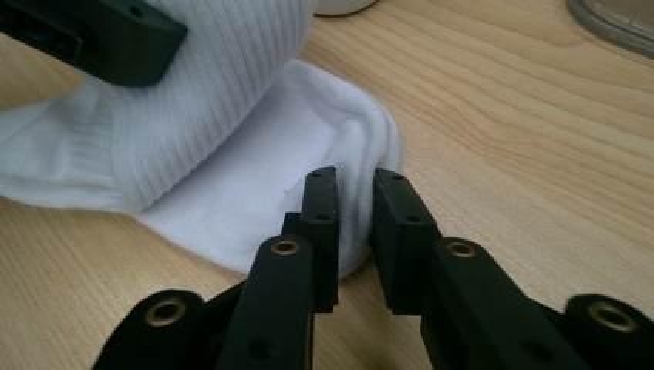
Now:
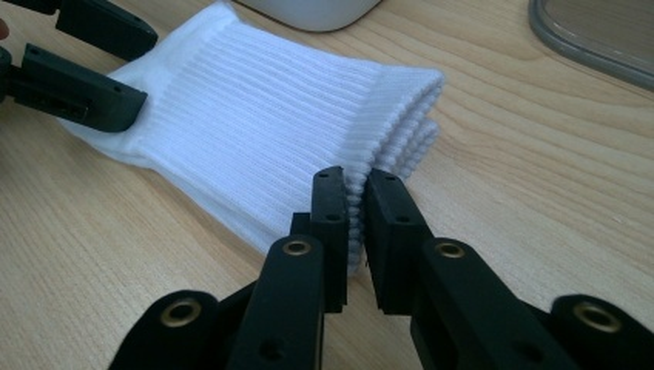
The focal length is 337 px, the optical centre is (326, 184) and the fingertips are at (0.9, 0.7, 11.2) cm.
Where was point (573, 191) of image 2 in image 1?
[624, 195]
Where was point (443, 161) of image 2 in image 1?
[473, 159]
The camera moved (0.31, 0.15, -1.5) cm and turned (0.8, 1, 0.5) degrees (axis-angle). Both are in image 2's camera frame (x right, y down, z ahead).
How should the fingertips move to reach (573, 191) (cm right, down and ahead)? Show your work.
Match in image 1: (624, 195)
Lens distortion: small
With the camera's turn undone = (624, 195) rotated by (-0.8, -1, -0.5) degrees = (614, 197)
Shift in x = 614 − 573 = 41 px
Pixels from centre = 614 − 326 = 288 px
Depth = (focal length × move right − pixels from centre × move ahead) / shift = (337 × 0.31 − 288 × (-1.5)) / 41 = (104.47 − (-432)) / 41 = 536.47 / 41 = 13.1 cm
Right of the camera = (x − centre x) × depth / focal length = (573 − 326) × 13.1 / 337 = 9.6 cm
Down from the camera = (y − centre y) × depth / focal length = (191 − 184) × 13.1 / 337 = 0.3 cm
From the fingertips = (right, down, depth) − fingertips = (9.6, 0.3, 13.1) − (0.9, 0.7, 11.2) = (8.7, -0.4, 1.9) cm
Is that point where the fingertips would close? no
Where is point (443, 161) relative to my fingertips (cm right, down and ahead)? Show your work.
Match in image 1: (473, 159)
Lens distortion: small
With the camera's turn undone = (473, 159) rotated by (-0.8, -1, -0.5) degrees = (466, 163)
Shift in x = 466 − 443 = 23 px
Pixels from centre = 466 − 326 = 140 px
Depth = (focal length × move right − pixels from centre × move ahead) / shift = (337 × 0.31 − 140 × (-1.5)) / 23 = (104.47 − (-210)) / 23 = 314.47 / 23 = 13.7 cm
Right of the camera = (x − centre x) × depth / focal length = (443 − 326) × 13.7 / 337 = 4.8 cm
Down from the camera = (y − centre y) × depth / focal length = (161 − 184) × 13.7 / 337 = -0.9 cm
From the fingertips = (right, down, depth) − fingertips = (4.8, -0.9, 13.7) − (0.9, 0.7, 11.2) = (3.9, -1.6, 2.5) cm
Is that point where the fingertips would close? no
